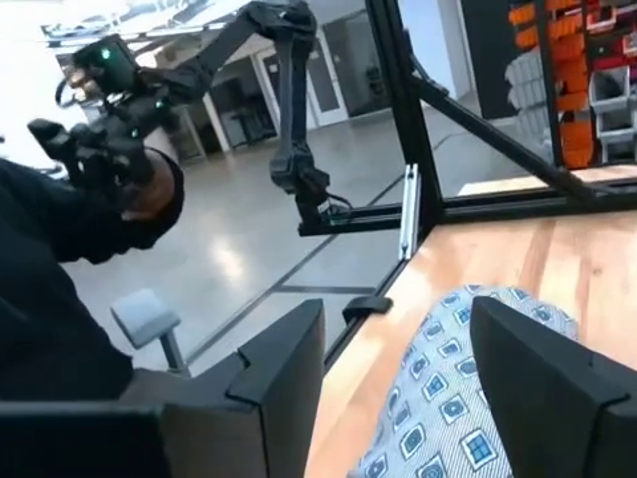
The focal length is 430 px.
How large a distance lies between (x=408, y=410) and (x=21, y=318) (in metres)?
0.47

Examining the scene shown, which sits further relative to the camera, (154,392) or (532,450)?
(154,392)

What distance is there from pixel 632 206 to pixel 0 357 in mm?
768

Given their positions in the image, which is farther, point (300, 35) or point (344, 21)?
point (344, 21)

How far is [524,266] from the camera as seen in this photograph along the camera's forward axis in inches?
19.24

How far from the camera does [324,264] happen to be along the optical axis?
8.802 ft

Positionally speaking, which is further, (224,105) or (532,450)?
(224,105)

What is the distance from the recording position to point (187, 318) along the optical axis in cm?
261.2

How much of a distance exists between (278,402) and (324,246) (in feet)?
9.58

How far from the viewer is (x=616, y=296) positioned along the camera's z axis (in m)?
0.39

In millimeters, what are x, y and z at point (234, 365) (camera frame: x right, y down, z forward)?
(-13, 20, 70)

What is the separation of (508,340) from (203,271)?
10.851 ft

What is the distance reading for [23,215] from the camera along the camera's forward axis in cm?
58.1

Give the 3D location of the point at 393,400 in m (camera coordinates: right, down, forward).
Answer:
(0.055, 0.118, 0.309)

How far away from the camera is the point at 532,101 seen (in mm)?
2428

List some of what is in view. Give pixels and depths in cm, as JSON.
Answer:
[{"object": "pouch", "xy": [461, 385], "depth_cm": 27.6}]

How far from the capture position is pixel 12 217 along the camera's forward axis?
0.57m

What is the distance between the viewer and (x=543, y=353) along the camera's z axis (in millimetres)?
70
